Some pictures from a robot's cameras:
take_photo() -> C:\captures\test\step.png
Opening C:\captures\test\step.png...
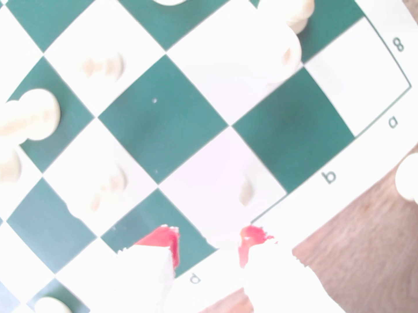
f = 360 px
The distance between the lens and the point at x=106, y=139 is 14.0 centimeters.
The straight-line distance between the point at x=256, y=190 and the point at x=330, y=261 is 5.2 centimeters.
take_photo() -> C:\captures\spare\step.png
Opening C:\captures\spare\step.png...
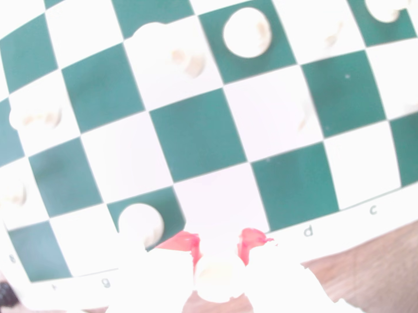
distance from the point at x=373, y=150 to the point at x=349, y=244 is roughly 5.1 centimeters
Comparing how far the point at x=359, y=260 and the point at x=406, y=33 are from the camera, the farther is the point at x=359, y=260.
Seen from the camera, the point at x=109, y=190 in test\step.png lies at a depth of 13.1 centimeters.
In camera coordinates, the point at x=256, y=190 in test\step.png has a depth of 14.5 centimeters.
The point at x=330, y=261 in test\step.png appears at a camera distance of 15.3 centimeters.
